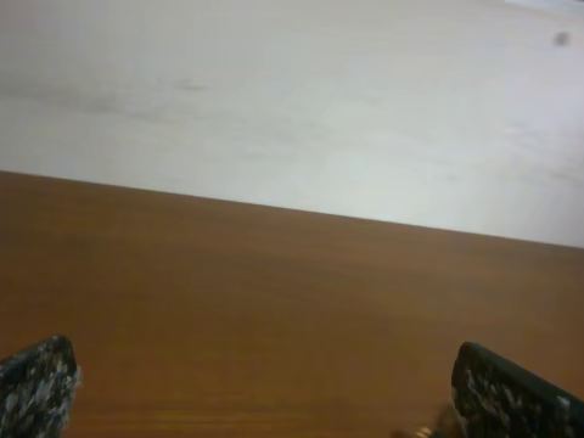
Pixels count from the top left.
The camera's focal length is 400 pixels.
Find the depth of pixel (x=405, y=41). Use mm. Around 572mm.
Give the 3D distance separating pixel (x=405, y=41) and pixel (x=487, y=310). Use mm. Around 387mm.
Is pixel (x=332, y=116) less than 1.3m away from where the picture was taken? Yes.
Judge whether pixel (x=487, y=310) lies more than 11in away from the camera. Yes.
